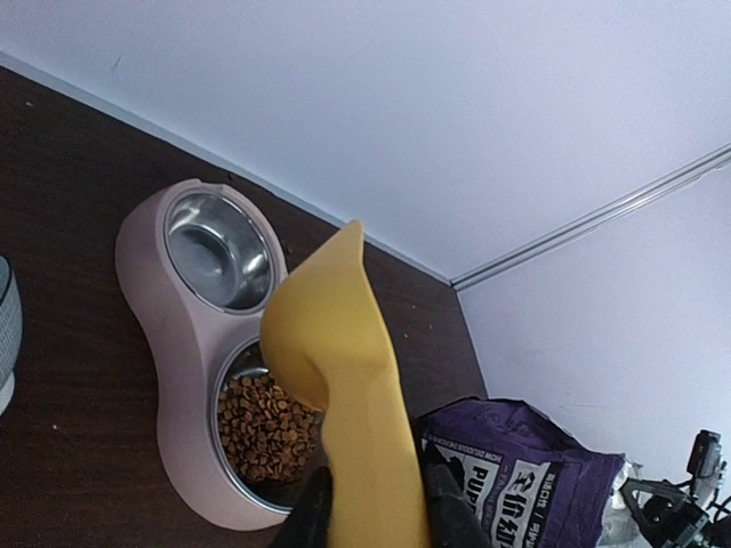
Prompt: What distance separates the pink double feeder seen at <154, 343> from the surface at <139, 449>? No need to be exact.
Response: Approximately 8 cm.

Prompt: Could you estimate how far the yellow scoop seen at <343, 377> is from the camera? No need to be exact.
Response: 11 cm from the camera.

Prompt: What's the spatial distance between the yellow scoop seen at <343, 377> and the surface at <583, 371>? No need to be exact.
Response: It's about 85 cm.

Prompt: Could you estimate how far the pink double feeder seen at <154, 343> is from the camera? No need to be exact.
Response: Its depth is about 26 cm.

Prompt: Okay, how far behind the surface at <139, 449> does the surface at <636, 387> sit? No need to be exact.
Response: 48 cm, approximately.

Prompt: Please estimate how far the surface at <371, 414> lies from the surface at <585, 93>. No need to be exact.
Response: 58 cm

